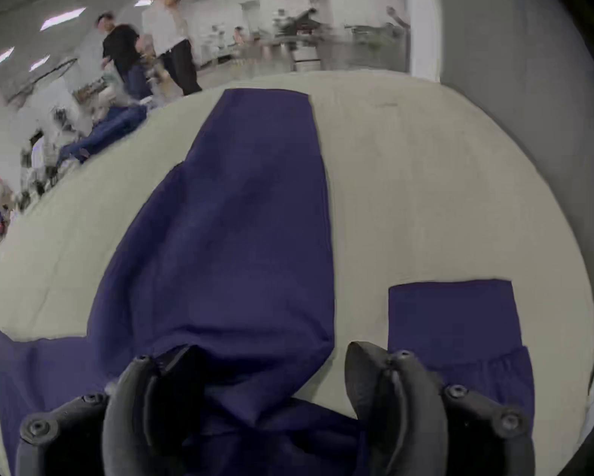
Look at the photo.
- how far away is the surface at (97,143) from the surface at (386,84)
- approximately 73.1 cm
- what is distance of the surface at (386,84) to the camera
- approximately 36.5 cm
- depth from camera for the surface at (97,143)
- approximately 36.8 cm
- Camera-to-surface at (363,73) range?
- approximately 43.5 cm
